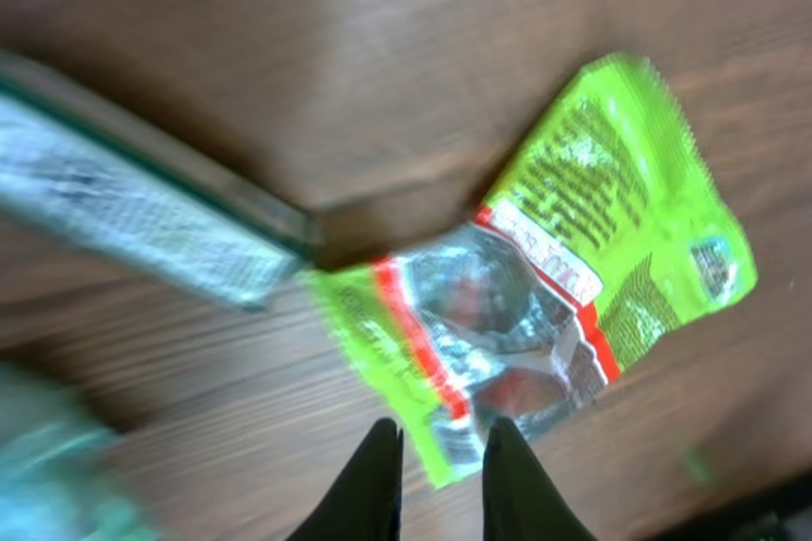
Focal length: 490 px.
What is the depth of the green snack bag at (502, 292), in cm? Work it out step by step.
Physical size ≈ 16.3 cm
Edges: (370, 383), (700, 157)
Apparent size = sqrt((700 - 370)^2 + (383 - 157)^2) = 400 px
Depth = focal length * physical size / apparent size = 490 * 16.3 / 400 = 20.0 cm
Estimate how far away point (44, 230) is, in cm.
15.5
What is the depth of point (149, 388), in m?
0.196
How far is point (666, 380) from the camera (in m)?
0.293
